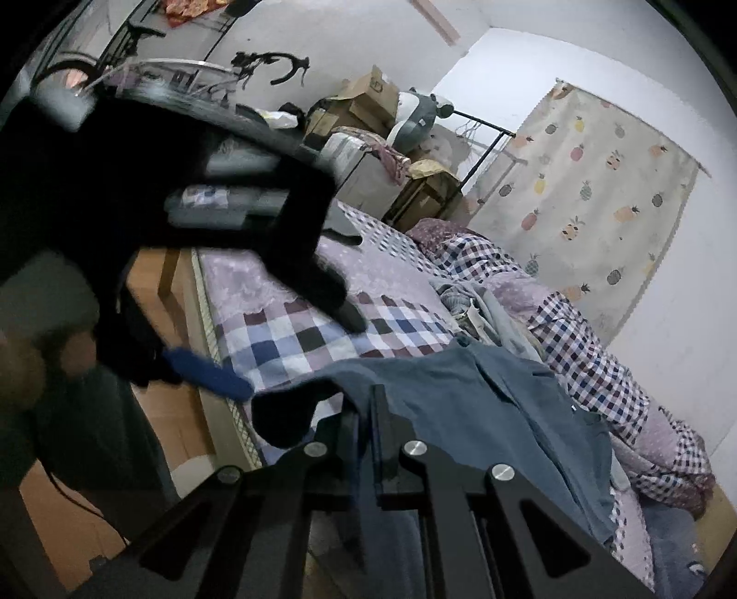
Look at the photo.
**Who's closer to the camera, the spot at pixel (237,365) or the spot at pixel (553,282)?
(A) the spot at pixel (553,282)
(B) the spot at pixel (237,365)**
(B)

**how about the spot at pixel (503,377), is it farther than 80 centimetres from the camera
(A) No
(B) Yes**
(A)

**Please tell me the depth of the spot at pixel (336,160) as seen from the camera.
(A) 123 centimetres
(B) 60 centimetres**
(A)

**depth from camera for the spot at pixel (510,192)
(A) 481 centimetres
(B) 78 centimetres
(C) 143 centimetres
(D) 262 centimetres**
(C)

